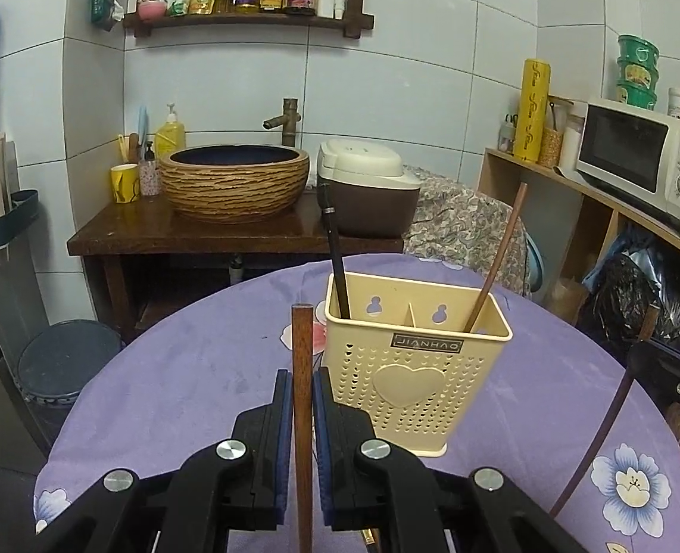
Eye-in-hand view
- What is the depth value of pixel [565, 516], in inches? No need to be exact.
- 10 in
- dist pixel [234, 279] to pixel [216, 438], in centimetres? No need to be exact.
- 77 cm
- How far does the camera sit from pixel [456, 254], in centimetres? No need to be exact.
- 84 cm
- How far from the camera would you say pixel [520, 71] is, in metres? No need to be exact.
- 1.12 m
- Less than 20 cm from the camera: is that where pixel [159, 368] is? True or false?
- False
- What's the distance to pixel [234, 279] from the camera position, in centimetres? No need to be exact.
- 103 cm
